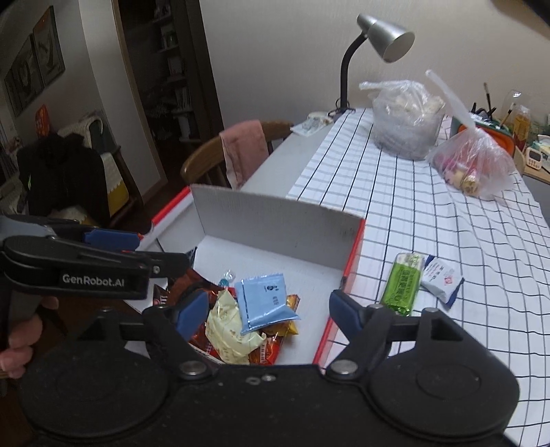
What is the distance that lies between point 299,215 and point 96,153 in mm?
1634

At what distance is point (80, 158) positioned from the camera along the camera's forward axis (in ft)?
4.01

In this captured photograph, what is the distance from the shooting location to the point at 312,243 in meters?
0.36

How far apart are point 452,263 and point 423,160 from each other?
349mm

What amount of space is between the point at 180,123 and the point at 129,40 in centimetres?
132.5

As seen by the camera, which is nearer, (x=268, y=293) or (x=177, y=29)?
(x=268, y=293)

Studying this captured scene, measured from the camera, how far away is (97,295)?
0.11 metres

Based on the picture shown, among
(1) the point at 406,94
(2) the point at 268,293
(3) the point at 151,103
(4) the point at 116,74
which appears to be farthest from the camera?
(3) the point at 151,103

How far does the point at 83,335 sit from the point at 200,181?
0.71 m

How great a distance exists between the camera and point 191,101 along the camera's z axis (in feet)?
7.69

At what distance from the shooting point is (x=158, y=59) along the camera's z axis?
244.5cm

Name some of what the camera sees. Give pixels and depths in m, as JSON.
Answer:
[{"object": "bench", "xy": [430, 241], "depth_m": 0.380}]

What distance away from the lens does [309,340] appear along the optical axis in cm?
29.3

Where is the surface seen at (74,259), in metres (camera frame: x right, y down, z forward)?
(-0.099, 0.013, 0.101)

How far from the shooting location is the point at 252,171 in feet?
2.73

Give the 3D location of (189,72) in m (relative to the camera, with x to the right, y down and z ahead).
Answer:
(-0.817, -1.634, 2.125)

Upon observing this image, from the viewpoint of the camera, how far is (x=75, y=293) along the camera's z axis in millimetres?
101

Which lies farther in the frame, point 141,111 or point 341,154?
point 141,111
